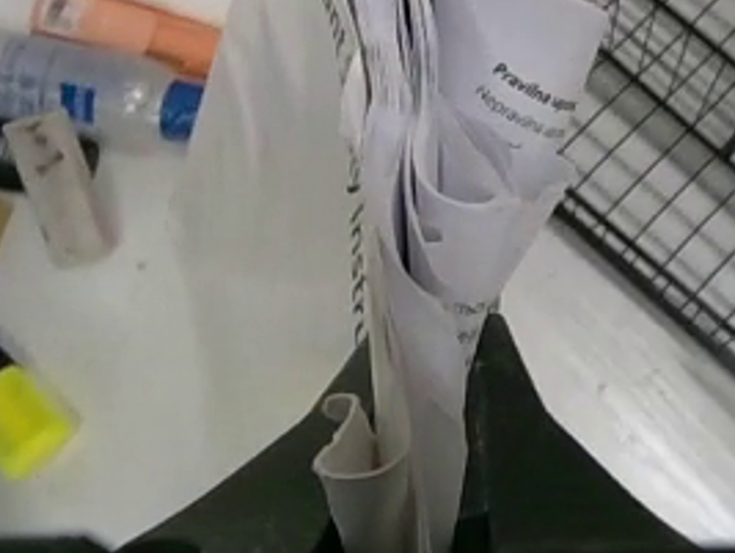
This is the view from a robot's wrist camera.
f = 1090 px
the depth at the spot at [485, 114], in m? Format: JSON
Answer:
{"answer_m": 0.098}
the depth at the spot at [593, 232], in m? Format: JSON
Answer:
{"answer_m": 0.391}
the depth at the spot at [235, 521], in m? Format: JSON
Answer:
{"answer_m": 0.083}
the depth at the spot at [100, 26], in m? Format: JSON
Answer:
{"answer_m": 0.419}
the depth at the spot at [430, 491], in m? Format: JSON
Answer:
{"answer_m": 0.092}
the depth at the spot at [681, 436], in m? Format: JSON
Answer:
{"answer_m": 0.380}
